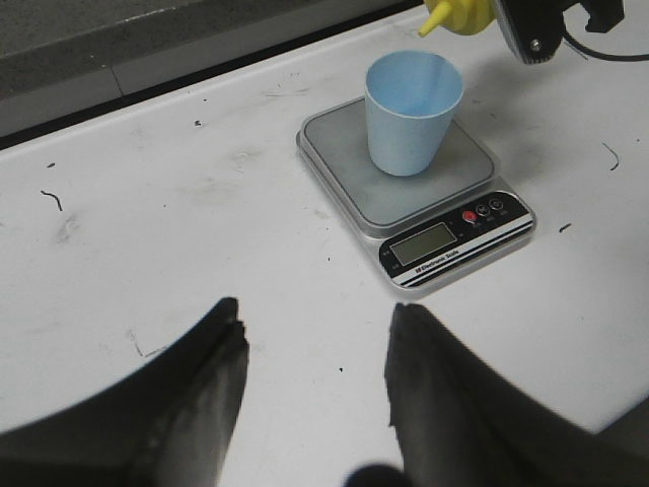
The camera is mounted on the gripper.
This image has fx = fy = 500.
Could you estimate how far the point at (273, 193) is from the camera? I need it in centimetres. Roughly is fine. 47
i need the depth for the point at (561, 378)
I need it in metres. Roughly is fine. 0.37
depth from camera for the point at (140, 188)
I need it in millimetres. 479
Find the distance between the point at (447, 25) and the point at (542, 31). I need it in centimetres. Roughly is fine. 7
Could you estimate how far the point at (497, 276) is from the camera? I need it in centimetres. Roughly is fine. 42
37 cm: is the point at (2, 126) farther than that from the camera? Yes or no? yes
